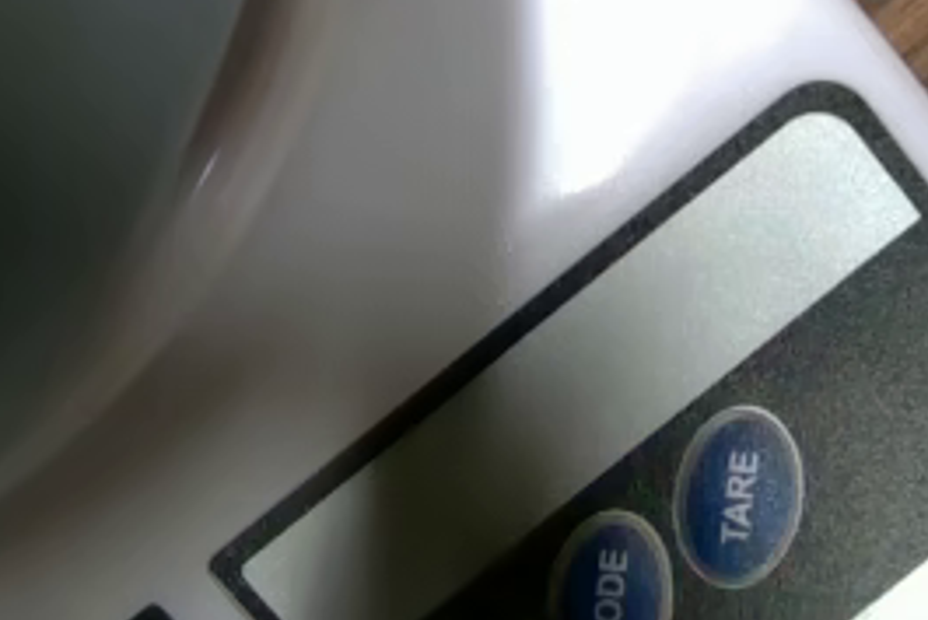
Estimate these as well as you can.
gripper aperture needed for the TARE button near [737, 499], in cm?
1.1 cm
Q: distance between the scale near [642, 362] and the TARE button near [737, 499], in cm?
1.4 cm
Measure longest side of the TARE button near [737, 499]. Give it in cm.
1.6 cm
